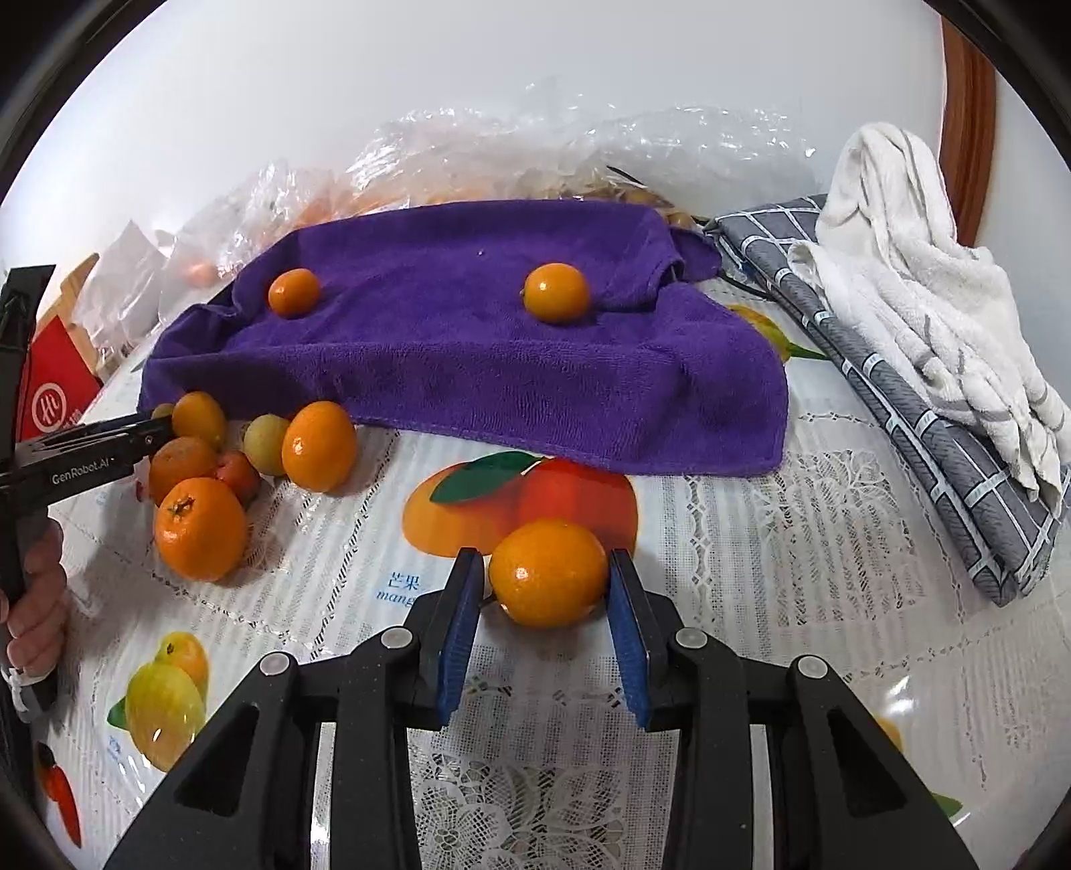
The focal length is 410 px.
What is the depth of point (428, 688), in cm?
6.4
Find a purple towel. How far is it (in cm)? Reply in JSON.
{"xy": [477, 351], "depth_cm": 14.5}
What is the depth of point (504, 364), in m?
0.146
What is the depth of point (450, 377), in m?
0.152
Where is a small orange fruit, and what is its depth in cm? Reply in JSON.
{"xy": [548, 572], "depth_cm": 10.1}
